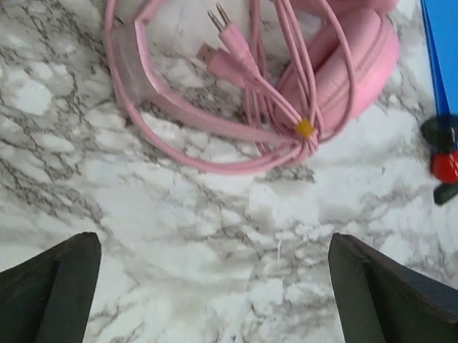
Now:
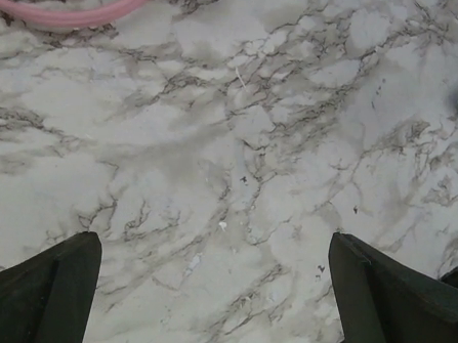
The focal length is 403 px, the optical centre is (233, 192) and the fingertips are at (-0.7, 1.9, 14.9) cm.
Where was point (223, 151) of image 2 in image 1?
[230, 306]
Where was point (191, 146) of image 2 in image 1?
[207, 291]
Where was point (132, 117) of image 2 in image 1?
[176, 245]
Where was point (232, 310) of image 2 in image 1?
out of view
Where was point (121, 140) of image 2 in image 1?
[155, 262]
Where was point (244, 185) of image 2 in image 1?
out of view
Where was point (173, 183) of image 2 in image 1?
[175, 317]
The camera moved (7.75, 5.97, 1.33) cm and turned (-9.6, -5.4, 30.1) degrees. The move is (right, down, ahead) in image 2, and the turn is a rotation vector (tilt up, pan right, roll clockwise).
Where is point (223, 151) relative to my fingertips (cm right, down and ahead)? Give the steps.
Match in image 1: (230, 306)
Lens distortion: small
Corrected for the turn = (230, 306) rotated by (9.6, 5.4, -30.1) degrees = (305, 216)
Shift in x = 305 - 223 = 82 px
Pixels from centre = 305 - 233 = 72 px
Depth = (focal length * move right - pixels from centre * move ahead) / shift = (403 * 7.75 - 72 * 1.33) / 82 = (3123.25 - 95.76) / 82 = 3027.49 / 82 = 36.9 cm
Right of the camera = (x - centre x) * depth / focal length = (223 - 233) * 36.9 / 403 = -0.9 cm
Down from the camera = (y - centre y) * depth / focal length = (151 - 192) * 36.9 / 403 = -3.8 cm
From the fingertips = (right, down, depth) - fingertips = (-0.9, -3.8, 36.9) - (-0.7, 1.9, 14.9) = (-0.2, -5.7, 22.0) cm
If I closed now, would that point be between the fingertips? no
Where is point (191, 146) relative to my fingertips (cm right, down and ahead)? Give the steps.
Match in image 1: (207, 291)
Lens distortion: small
Corrected for the turn = (207, 291) rotated by (9.6, 5.4, -30.1) degrees = (278, 215)
Shift in x = 278 - 191 = 87 px
Pixels from centre = 278 - 233 = 45 px
Depth = (focal length * move right - pixels from centre * move ahead) / shift = (403 * 7.75 - 45 * 1.33) / 87 = (3123.25 - 59.85) / 87 = 3063.4 / 87 = 35.2 cm
Right of the camera = (x - centre x) * depth / focal length = (191 - 233) * 35.2 / 403 = -3.7 cm
Down from the camera = (y - centre y) * depth / focal length = (146 - 192) * 35.2 / 403 = -4.0 cm
From the fingertips = (right, down, depth) - fingertips = (-3.7, -4.0, 35.2) - (-0.7, 1.9, 14.9) = (-3.0, -5.9, 20.3) cm
If I closed now, would that point be between the fingertips? no
